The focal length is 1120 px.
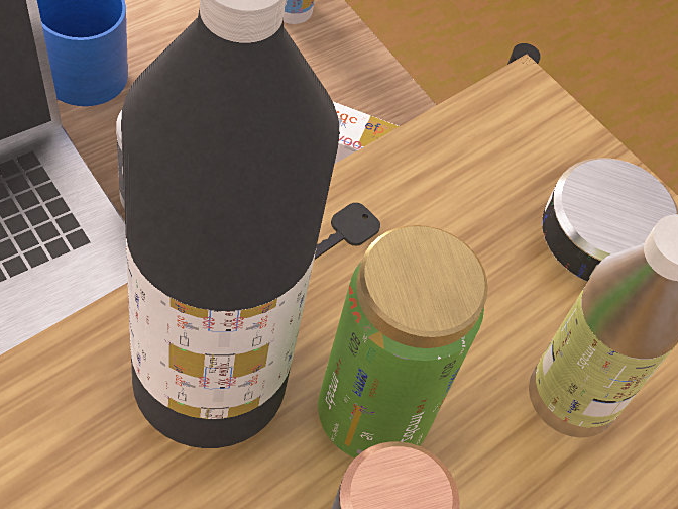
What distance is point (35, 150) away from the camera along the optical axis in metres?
1.021

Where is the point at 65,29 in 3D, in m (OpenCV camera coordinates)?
(-0.263, -0.215, 1.086)

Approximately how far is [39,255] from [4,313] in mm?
61

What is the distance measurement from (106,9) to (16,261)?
0.265m

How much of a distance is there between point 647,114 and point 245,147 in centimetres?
180.1

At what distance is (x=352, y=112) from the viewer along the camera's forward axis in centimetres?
105.9

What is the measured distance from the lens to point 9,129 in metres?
1.009

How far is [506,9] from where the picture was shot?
7.209ft

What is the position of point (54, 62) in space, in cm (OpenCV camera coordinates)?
(-25.7, -17.4, 102.6)

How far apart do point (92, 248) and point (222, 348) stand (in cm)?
47.6

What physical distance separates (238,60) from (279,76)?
1.9 centimetres

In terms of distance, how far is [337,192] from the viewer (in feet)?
2.406

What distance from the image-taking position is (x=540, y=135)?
783 millimetres

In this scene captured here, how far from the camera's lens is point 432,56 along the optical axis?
2.103 m

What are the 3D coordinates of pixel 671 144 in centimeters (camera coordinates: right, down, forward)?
(61.8, -20.4, 206.5)

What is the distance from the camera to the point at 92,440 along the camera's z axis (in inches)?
24.42

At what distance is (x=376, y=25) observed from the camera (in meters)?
2.125
